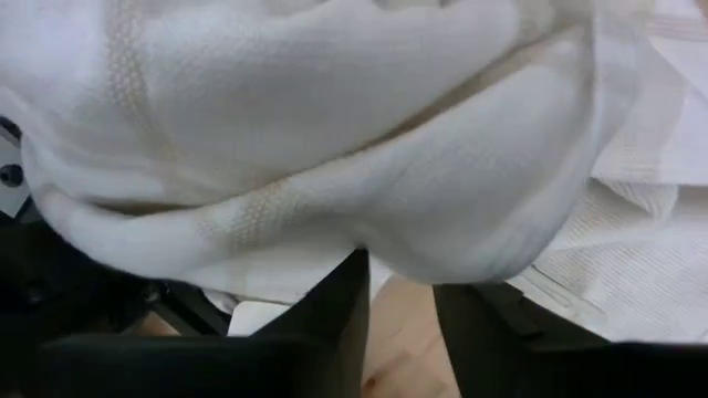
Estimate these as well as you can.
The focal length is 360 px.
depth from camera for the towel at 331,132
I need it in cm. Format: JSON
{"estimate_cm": 9.1}
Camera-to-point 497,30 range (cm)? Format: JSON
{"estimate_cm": 9.0}
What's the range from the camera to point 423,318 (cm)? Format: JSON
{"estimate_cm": 17.0}
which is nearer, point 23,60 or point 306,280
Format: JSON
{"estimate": "point 23,60"}
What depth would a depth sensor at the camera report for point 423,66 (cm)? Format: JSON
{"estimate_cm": 8.7}
